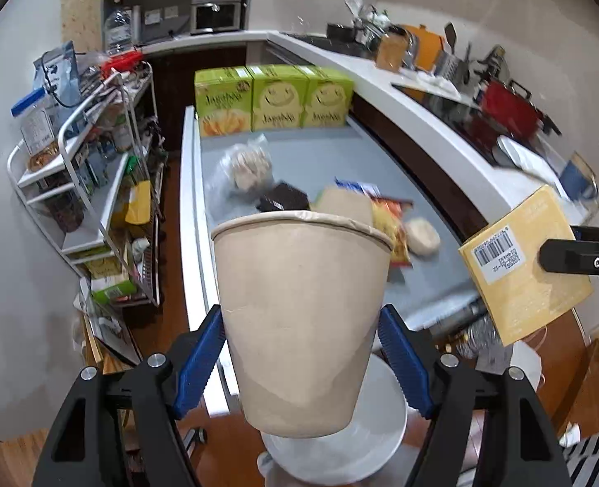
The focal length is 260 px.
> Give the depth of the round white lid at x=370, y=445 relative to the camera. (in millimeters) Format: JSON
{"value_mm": 383}
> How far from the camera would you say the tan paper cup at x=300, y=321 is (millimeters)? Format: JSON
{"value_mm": 85}
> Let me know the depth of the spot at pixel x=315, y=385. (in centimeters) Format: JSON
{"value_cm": 8.4}
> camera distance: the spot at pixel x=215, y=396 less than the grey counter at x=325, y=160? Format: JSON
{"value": true}
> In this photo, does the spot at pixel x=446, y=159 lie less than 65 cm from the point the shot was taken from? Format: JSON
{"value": true}
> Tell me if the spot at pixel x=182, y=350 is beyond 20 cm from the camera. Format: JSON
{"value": false}
